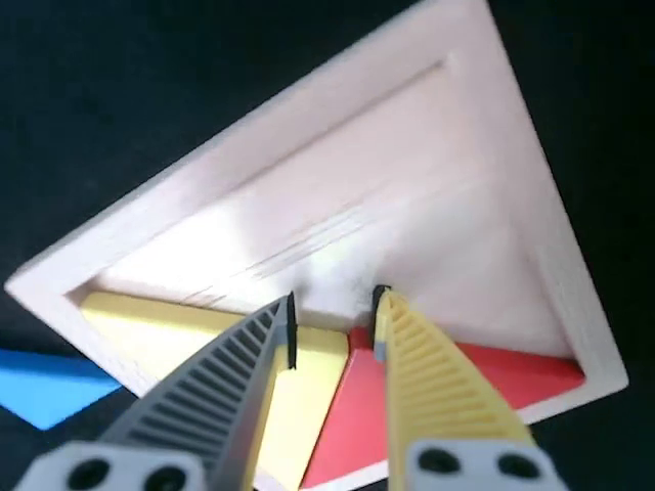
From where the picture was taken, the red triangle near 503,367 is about 132 millimetres away.
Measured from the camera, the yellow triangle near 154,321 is 121 millimetres away.
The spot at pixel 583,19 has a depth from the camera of 85 millimetres.
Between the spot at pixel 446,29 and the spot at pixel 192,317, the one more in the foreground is the spot at pixel 446,29.
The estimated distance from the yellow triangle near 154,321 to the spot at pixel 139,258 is 18 millimetres.
